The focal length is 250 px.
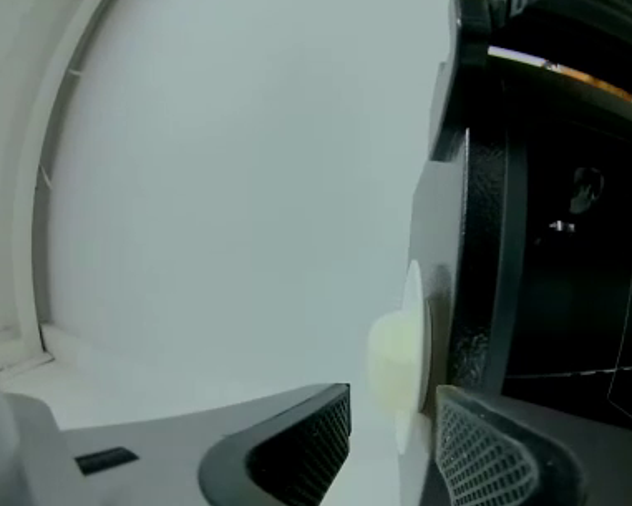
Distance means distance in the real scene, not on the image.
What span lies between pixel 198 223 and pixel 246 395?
0.501m

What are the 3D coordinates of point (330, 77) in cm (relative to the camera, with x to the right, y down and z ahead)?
(1.7, -46.8, 60.3)

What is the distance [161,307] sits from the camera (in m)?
0.773

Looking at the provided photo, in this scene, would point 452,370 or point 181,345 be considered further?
point 181,345

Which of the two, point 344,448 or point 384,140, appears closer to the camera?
point 344,448

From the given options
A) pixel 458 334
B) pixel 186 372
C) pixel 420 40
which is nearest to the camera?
pixel 458 334

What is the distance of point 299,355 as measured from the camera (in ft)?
2.034

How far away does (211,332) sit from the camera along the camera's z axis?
708mm

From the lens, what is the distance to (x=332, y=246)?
59.3cm

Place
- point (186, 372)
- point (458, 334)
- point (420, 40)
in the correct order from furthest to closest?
point (186, 372) → point (420, 40) → point (458, 334)

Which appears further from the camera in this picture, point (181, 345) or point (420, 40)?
point (181, 345)

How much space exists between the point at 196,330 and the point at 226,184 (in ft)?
1.387

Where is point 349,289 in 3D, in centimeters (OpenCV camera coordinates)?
(7.5, 8.5, 58.0)

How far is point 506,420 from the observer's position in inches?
2.22

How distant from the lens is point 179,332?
749 mm

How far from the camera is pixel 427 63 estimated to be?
52.8cm

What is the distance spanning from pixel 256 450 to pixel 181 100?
99.2cm

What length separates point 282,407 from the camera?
0.273 ft

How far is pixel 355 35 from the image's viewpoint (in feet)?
1.929

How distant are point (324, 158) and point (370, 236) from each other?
224mm

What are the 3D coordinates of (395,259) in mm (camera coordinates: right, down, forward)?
(179, 14, 546)

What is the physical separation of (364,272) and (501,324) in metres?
0.478

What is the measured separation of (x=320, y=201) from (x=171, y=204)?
0.477m
